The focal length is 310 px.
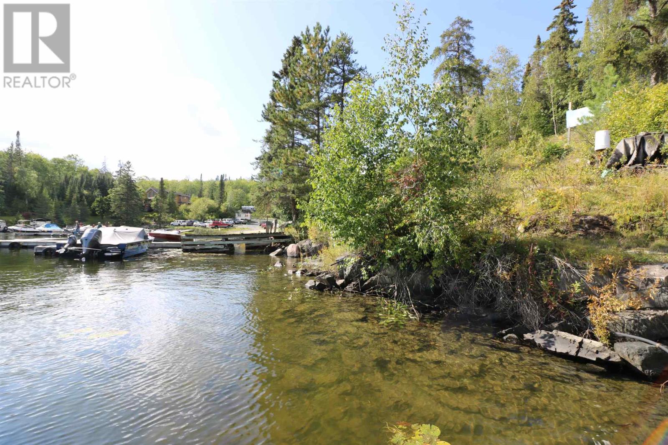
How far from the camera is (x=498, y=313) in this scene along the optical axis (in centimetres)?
855

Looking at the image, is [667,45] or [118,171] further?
[118,171]

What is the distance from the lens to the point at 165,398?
5.05 m

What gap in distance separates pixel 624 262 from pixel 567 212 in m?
3.03

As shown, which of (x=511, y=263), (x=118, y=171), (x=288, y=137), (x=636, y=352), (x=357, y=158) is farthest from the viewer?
(x=118, y=171)

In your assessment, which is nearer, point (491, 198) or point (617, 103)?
point (491, 198)

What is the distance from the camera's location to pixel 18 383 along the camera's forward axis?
5469 millimetres

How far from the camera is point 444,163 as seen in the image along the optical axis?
9664 mm

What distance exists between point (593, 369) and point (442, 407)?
3539mm

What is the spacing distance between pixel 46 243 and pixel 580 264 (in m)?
34.5

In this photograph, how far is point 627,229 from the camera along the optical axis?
862cm

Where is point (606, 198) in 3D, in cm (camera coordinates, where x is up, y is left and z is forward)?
(76, -865, 970)

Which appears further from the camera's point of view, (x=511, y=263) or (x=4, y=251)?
(x=4, y=251)

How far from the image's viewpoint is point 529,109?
28.8 metres

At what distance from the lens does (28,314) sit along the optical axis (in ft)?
30.4

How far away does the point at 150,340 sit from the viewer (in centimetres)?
749

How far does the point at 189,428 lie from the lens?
4.30m

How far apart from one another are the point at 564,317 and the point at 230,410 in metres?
7.55

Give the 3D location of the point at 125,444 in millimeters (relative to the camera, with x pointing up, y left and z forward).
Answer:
(-2891, 2712, 3980)

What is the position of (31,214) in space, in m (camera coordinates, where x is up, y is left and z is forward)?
(1.57, 58.36, 58.97)

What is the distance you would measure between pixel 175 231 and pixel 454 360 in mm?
32921

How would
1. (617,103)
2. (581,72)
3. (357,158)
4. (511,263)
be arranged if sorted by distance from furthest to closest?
(581,72) → (617,103) → (357,158) → (511,263)

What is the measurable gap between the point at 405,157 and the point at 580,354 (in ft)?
22.3
